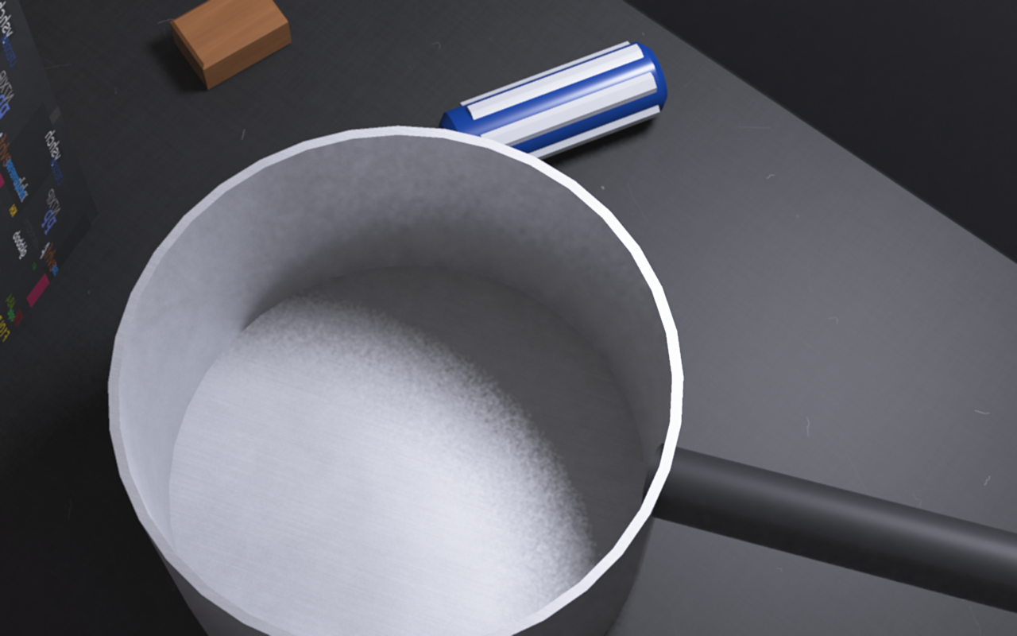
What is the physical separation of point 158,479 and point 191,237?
0.280 ft

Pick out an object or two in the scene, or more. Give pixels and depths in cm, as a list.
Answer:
- screwdriver [567, 102]: 78.1 cm

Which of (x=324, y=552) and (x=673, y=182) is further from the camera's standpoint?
(x=673, y=182)

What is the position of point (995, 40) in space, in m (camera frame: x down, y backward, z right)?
(-0.129, -1.047, 0.227)

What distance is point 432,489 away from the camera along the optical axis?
0.748m

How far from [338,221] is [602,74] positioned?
112mm

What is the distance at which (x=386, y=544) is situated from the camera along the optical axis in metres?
0.741

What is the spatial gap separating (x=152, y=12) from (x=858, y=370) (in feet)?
0.943

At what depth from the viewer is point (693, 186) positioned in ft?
2.618

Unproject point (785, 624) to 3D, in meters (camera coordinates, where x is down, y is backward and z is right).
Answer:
(0.100, -0.734, 0.090)

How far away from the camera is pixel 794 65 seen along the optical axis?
1.187m

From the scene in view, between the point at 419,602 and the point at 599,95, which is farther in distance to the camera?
the point at 599,95

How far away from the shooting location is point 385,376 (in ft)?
2.508

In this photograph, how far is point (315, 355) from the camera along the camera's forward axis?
767 mm

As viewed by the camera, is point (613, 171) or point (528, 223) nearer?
point (528, 223)

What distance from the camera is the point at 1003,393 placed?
0.767 m

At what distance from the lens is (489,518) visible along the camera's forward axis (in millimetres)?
744

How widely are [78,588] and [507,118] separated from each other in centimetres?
21.5
